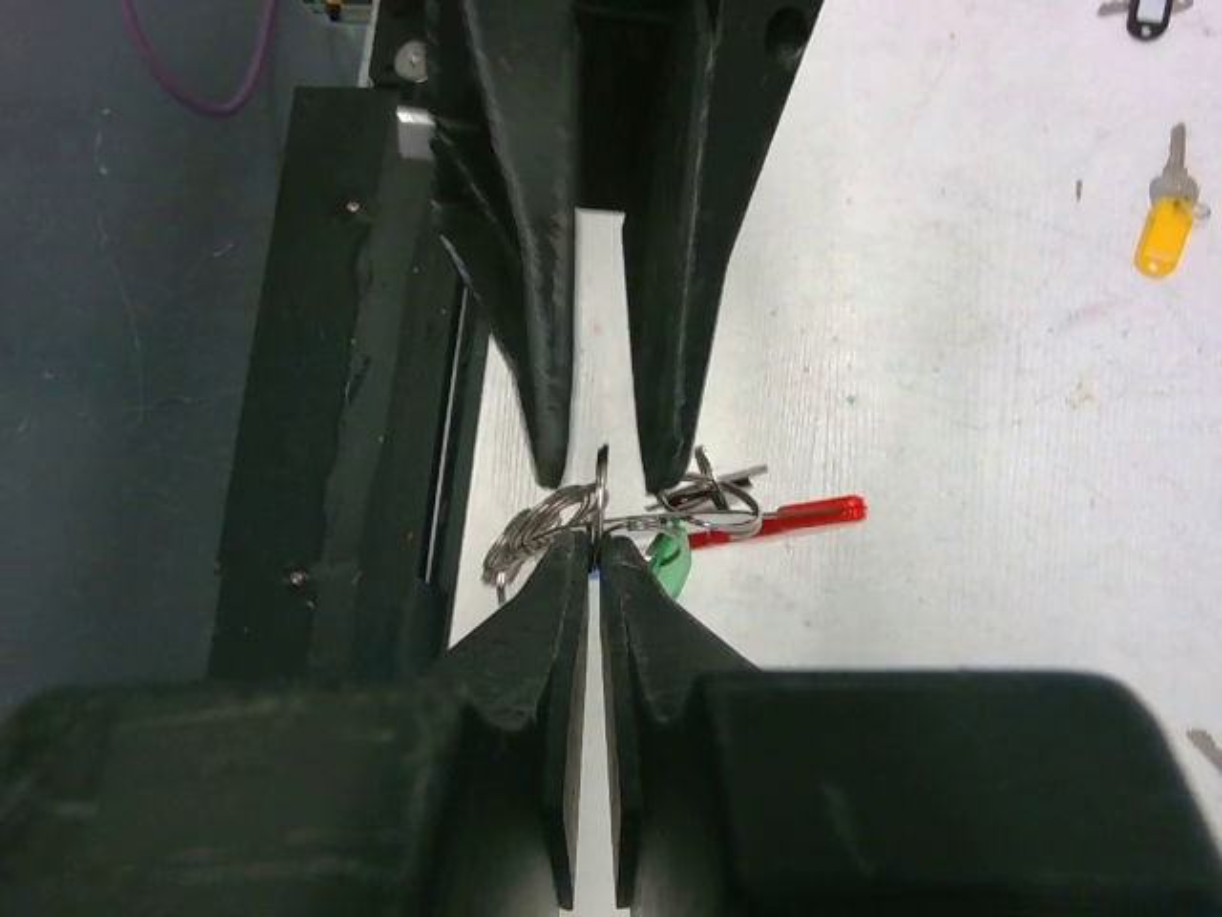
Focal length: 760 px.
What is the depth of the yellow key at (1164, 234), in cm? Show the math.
Real size ≈ 4.9 cm
Edges: (1149, 276), (1178, 199)
Apparent size = sqrt((1178 - 1149)^2 + (276 - 199)^2) = 82 px
Depth = focal length * real size / apparent size = 760 * 4.9 / 82 = 45.4 cm
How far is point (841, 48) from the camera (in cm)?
47.1
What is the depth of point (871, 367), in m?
0.44
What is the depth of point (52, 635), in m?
0.48
